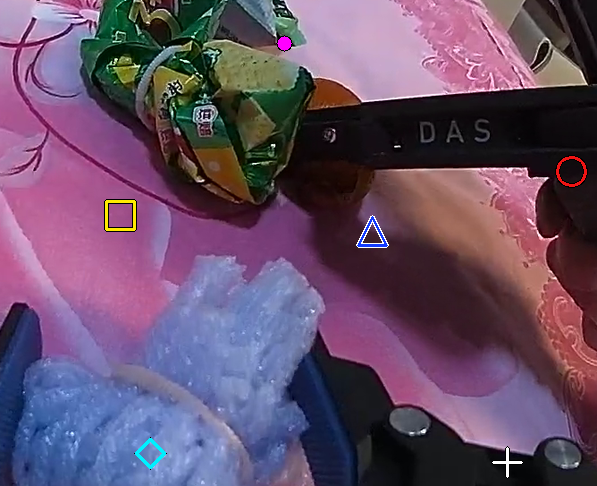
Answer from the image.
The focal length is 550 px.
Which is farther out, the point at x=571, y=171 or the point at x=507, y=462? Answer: point at x=571, y=171
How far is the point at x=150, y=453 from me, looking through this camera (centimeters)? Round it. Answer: 9
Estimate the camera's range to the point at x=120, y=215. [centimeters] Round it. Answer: 16
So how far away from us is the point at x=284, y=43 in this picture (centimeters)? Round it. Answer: 30
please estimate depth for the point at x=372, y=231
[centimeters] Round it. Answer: 22
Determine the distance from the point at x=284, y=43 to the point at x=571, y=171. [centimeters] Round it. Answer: 21
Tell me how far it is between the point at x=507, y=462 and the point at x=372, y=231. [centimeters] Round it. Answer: 14
